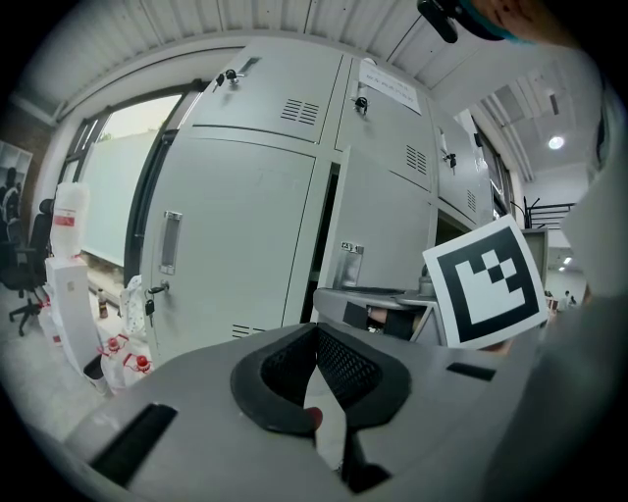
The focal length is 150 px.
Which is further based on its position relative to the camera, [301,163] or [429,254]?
[301,163]

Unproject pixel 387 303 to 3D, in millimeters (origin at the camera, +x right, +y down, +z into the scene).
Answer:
(53, 40, 99)

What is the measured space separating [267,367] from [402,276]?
0.992 ft

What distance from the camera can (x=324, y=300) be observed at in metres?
0.156

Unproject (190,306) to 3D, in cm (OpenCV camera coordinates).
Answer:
(-21.7, 10.0, 20.6)

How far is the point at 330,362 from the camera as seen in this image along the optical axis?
84 millimetres

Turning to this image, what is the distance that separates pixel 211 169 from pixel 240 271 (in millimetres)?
184

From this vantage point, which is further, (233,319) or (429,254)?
(233,319)

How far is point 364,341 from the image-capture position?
0.078m

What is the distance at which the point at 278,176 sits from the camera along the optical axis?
0.231m

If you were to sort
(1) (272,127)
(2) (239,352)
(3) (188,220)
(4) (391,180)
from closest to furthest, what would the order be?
(2) (239,352), (3) (188,220), (1) (272,127), (4) (391,180)

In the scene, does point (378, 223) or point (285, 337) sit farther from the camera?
point (378, 223)

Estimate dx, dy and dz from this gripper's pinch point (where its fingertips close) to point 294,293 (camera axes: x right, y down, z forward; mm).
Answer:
(-42, 21, 133)

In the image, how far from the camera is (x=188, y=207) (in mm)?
201

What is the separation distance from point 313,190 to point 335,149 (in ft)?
0.326

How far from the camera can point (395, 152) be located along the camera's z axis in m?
0.279

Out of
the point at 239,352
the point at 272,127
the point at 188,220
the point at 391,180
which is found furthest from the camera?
the point at 391,180

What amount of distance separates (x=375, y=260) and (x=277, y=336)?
220 mm

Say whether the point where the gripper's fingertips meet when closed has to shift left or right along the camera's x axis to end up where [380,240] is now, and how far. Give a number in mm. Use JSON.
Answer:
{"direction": "right", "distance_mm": 112}

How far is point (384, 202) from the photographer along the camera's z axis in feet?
0.862

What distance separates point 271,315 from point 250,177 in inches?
9.23

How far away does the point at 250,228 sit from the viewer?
22.5 centimetres

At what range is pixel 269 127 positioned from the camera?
0.732 feet

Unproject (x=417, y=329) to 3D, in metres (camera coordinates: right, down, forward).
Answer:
(0.063, 0.049, 0.073)

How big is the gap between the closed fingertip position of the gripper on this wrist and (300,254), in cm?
14.4

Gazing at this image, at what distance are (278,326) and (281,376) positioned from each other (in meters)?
0.192

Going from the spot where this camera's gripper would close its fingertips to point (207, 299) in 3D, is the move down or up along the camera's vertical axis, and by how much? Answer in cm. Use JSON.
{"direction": "down", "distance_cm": 3.1}
